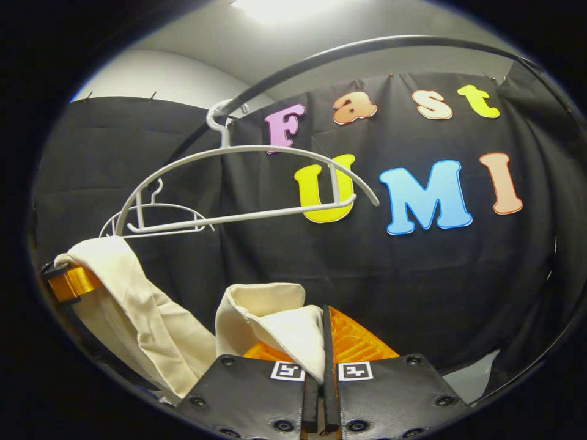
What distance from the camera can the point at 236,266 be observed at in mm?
961

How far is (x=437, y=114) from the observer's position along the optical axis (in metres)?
0.572

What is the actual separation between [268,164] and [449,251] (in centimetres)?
97.9

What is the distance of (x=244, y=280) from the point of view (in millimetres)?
920

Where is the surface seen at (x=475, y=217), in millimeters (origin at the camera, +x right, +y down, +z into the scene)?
(673, -15, 494)

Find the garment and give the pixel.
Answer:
(276,318)

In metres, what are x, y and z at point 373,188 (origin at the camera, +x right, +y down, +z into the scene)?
(0.311, -0.143, 0.709)

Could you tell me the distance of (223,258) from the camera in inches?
40.08

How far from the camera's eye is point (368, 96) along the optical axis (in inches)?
29.83

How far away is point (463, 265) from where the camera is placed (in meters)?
0.500

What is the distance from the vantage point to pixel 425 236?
1.924 feet

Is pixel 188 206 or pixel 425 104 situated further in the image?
pixel 188 206

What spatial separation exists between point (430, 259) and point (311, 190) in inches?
23.45

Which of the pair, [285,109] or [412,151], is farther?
[285,109]

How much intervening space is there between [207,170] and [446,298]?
1.401m

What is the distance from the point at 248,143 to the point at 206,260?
2.643 ft

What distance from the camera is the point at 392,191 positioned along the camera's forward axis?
677 millimetres

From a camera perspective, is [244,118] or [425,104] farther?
[244,118]
